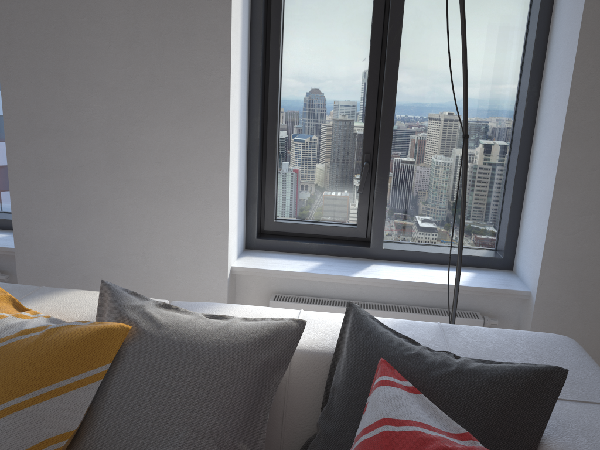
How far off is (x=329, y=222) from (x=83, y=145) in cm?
121

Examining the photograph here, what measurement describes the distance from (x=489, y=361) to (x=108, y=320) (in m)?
0.89

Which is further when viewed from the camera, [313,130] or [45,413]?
[313,130]

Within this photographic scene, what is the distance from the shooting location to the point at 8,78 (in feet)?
7.21

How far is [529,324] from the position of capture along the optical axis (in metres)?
2.19

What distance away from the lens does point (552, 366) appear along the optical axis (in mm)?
1048

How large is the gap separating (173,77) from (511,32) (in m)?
1.51

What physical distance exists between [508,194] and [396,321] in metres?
1.24

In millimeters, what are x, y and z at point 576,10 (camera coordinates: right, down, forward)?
(1034, -802, 1945)

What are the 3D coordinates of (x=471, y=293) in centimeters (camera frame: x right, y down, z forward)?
(74, 29, 224)

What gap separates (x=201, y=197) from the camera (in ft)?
7.27

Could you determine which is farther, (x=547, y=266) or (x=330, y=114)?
(x=330, y=114)

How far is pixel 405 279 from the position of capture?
2278mm

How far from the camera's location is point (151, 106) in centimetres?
215

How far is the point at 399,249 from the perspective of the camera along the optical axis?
2525 millimetres

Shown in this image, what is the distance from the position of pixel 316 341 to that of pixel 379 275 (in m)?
0.98

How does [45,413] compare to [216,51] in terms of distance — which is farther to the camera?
[216,51]

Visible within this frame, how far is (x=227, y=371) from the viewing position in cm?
118

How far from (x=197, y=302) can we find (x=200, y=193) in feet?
2.36

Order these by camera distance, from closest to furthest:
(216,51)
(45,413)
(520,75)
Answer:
(45,413)
(216,51)
(520,75)

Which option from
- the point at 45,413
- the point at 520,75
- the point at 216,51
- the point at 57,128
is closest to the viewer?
the point at 45,413

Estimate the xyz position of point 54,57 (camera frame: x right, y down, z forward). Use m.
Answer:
(-1.02, -0.70, 2.15)

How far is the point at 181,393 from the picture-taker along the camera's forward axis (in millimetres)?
1145
